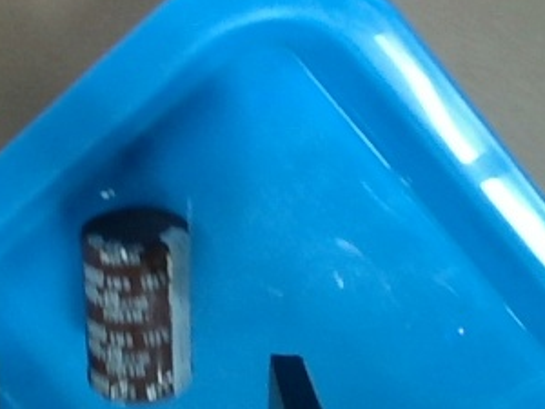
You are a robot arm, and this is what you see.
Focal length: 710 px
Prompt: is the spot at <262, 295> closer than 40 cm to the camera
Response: yes

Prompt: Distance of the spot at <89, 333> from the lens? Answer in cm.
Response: 18.3 cm

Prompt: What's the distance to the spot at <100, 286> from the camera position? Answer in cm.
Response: 17.4 cm

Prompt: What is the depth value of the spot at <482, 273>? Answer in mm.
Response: 215 mm

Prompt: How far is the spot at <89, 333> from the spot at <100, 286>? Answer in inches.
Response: 0.7 in

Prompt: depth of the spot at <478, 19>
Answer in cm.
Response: 19.3 cm

